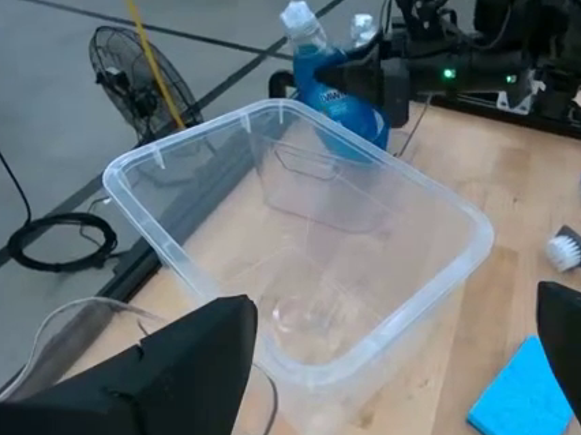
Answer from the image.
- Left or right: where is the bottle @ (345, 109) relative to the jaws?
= left
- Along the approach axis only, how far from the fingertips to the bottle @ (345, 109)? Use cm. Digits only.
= 42.0
